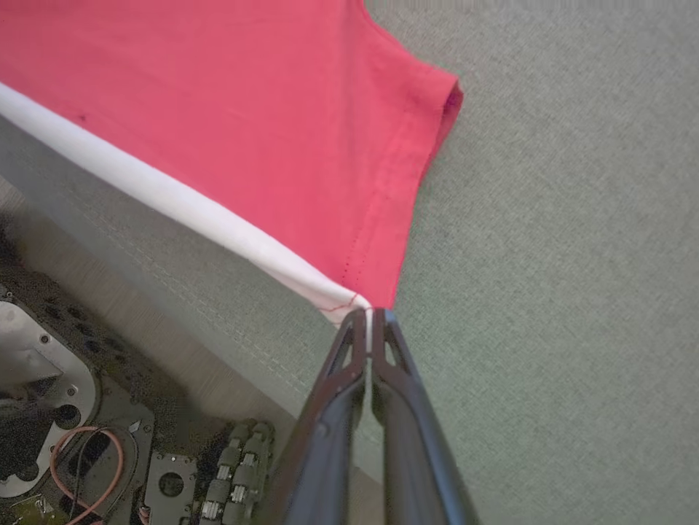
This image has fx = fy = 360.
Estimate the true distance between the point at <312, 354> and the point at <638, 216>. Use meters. 0.196m
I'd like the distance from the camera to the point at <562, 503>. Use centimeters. 17.7cm
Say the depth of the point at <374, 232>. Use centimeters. 16.2cm
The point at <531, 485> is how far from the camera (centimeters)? 17.9cm
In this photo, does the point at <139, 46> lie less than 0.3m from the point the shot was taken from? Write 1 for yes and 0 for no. 1
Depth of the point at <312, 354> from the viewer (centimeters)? 19.2cm
